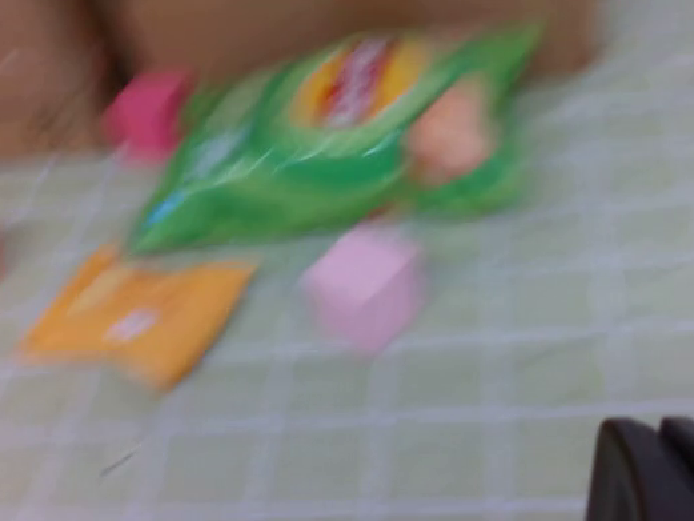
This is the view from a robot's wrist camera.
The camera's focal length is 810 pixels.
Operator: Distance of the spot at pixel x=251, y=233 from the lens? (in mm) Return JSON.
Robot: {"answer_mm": 434}
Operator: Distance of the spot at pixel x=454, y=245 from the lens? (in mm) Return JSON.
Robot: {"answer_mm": 407}
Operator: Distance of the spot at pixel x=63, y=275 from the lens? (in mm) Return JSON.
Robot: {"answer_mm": 448}
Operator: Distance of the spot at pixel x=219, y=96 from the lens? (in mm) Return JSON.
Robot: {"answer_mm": 468}
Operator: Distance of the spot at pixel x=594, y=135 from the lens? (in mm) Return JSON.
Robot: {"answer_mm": 446}
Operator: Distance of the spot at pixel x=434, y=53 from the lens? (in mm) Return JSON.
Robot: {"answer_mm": 418}
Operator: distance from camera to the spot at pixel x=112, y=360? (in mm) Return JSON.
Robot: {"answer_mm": 395}
